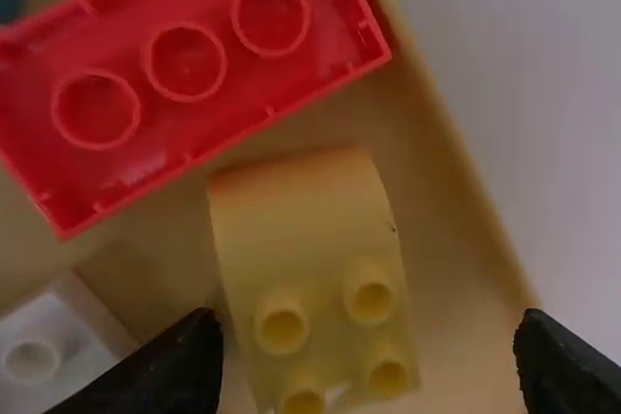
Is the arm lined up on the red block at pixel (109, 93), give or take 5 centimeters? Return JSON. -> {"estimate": false}
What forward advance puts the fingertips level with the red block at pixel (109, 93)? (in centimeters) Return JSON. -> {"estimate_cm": 0.6}
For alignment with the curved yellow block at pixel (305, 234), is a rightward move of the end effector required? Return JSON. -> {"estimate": false}
